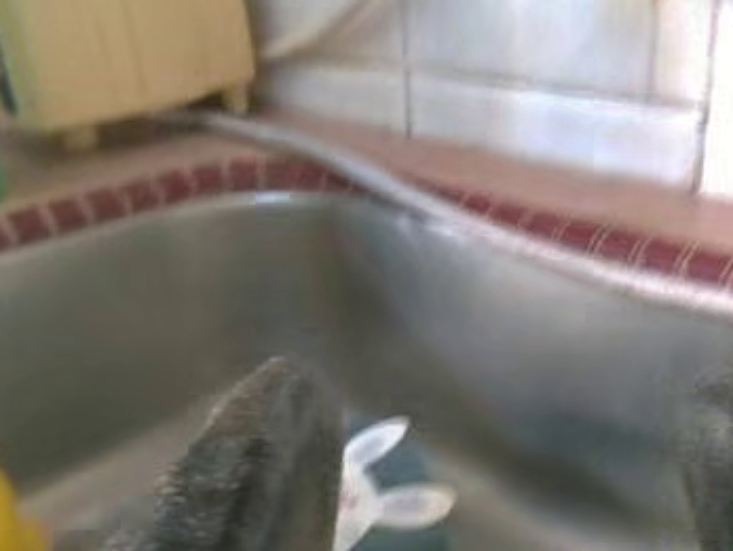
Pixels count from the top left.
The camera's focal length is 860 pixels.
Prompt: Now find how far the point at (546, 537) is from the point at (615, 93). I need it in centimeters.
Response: The distance is about 21.4 centimeters.

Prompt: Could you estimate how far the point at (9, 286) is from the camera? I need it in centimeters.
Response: Estimated at 41.9 centimeters.

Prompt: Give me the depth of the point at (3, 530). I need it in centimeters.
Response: Around 35.3 centimeters.

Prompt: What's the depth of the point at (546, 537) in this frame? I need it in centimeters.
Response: About 37.9 centimeters.

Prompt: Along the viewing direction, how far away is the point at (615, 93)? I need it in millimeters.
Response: Around 409 millimeters.

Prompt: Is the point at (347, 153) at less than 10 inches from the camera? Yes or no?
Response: no

